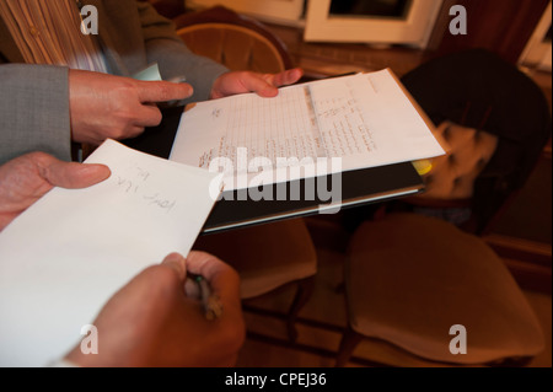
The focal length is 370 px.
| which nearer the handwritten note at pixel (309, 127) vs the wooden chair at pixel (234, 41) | The handwritten note |
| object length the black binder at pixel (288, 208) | 28.7 cm |
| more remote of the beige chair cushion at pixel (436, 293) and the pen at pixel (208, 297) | The beige chair cushion |
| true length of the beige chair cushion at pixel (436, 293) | 38.9 cm |
